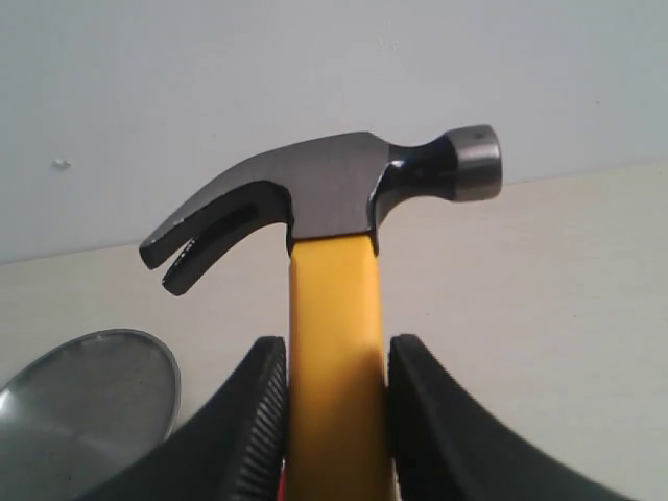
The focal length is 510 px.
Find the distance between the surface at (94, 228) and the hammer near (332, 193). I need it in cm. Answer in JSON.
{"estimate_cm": 64.0}

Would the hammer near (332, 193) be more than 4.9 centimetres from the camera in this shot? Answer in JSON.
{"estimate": true}

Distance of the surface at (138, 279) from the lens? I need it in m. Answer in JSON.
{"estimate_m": 0.626}

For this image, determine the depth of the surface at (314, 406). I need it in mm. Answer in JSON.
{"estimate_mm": 98}

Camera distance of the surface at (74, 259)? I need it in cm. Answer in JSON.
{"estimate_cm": 69.7}

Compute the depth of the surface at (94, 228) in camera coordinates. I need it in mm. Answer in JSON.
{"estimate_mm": 680}

